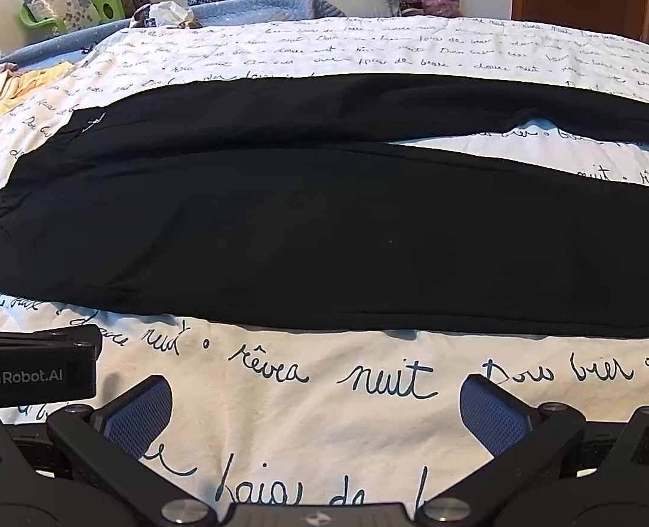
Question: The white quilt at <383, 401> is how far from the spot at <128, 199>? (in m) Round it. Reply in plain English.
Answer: The distance is about 0.27 m.

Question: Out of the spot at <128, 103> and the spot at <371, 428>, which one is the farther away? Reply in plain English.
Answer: Probably the spot at <128, 103>.

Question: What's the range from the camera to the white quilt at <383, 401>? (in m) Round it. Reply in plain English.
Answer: It's roughly 0.19 m from the lens.

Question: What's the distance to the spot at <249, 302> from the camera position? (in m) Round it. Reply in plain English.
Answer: The spot at <249, 302> sits about 0.25 m away.

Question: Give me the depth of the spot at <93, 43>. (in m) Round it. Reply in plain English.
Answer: Estimated at 1.14 m.

